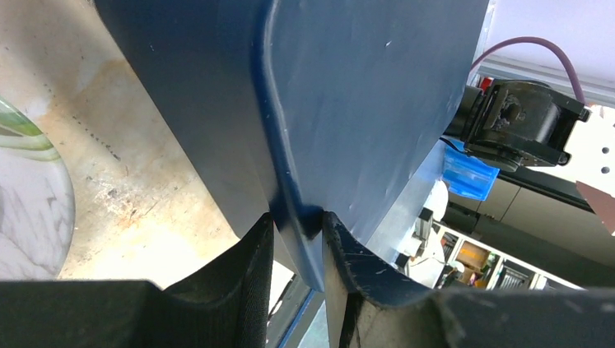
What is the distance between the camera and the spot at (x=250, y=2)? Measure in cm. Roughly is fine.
7 cm
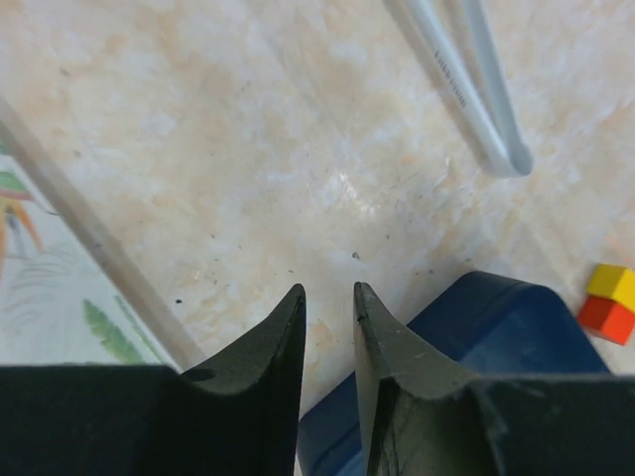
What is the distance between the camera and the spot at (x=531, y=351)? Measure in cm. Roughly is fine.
24 cm
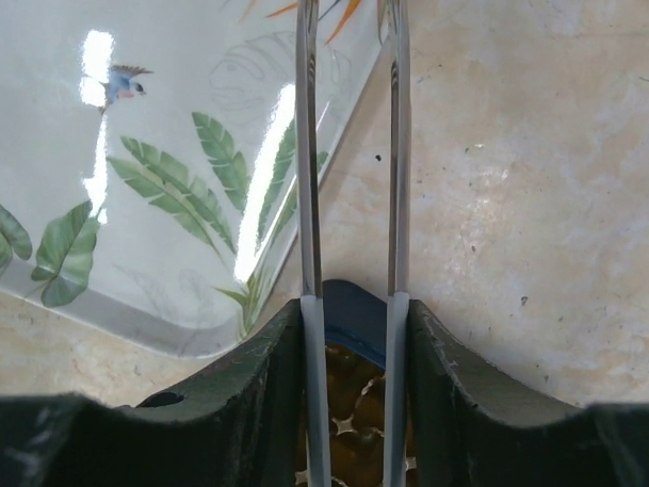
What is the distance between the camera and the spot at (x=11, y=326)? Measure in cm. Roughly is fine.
30 cm
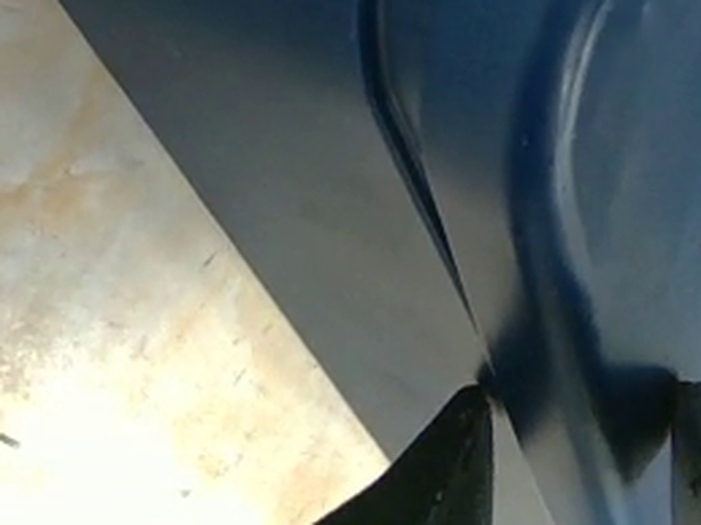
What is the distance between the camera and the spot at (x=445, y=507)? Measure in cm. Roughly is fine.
11 cm
